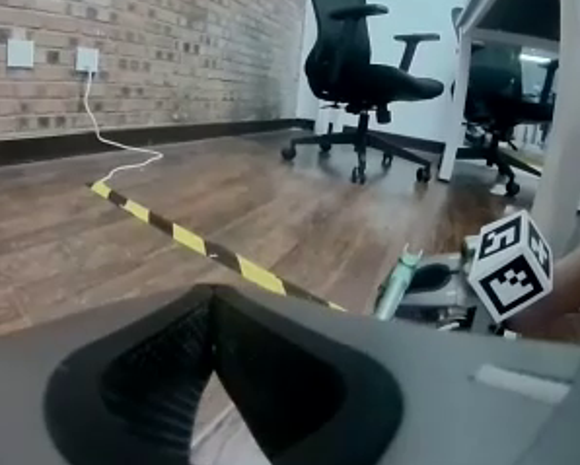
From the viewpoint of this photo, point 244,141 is one thousand six hundred seventy millimetres away.
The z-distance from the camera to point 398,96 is one thousand one hundred nine millimetres.
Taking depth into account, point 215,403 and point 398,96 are one thousand one hundred ninety-two millimetres apart.
